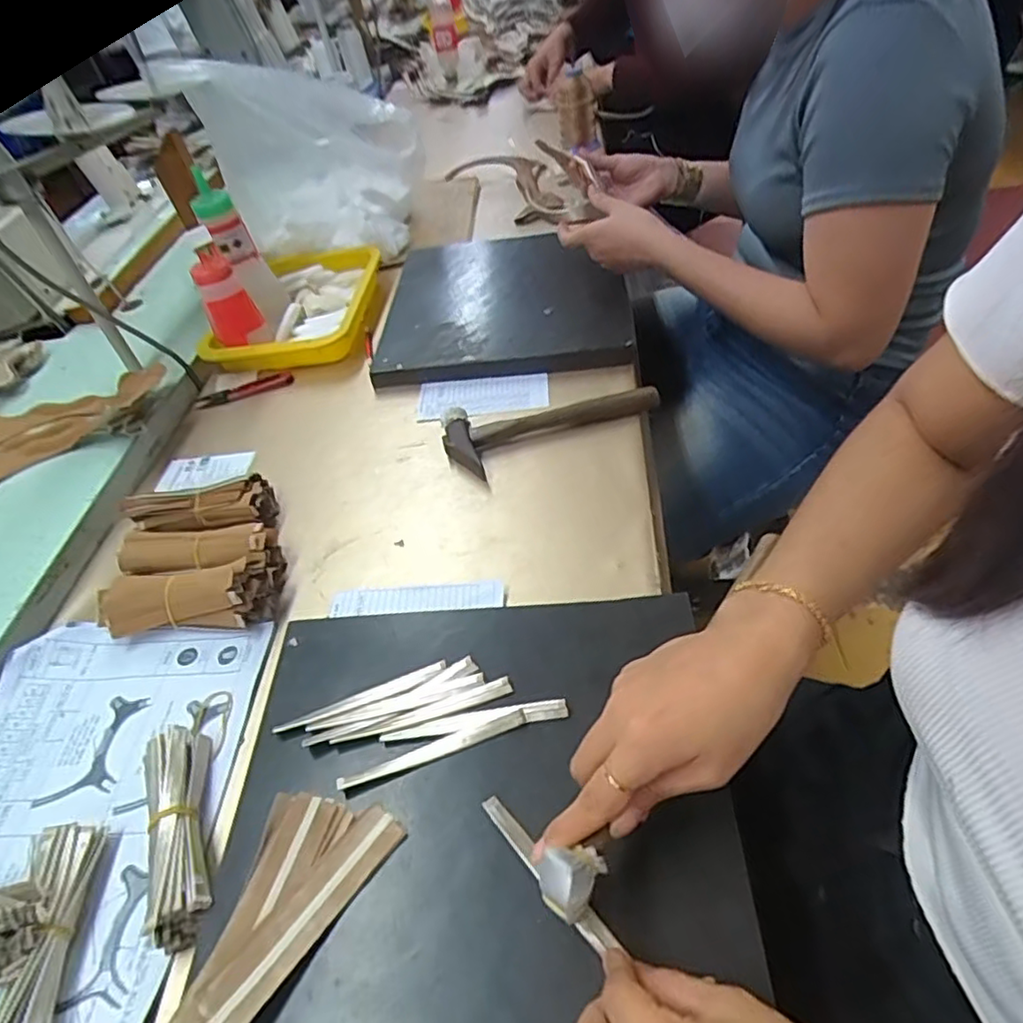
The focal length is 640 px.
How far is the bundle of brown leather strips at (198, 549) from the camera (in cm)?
55.6
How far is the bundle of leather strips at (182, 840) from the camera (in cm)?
40.7
